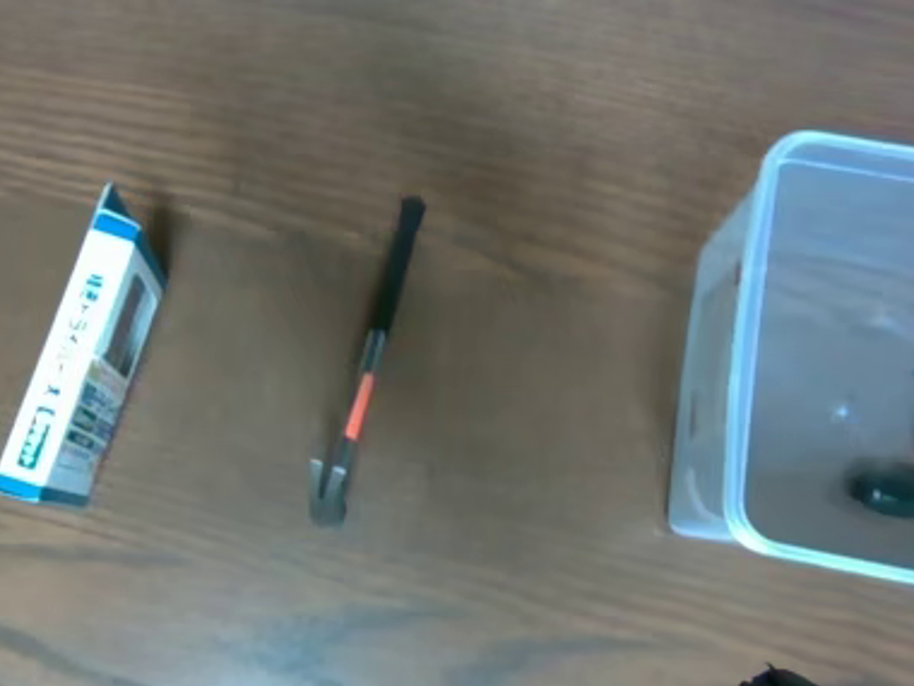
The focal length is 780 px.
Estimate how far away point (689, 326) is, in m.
0.42
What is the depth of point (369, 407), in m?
0.42
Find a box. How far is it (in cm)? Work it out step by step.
Location: (90, 359)
Edges: (36, 502), (140, 227)
Apparent span = √((140 − 36)² + (502 − 227)²) = 294 px
Actual span ≈ 13.1 cm
Distance = focal length × actual span / apparent span = 780 × 13.1 / 294 = 34.8 cm
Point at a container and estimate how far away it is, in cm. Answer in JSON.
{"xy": [903, 304], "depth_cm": 42.1}
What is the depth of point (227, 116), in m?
0.45
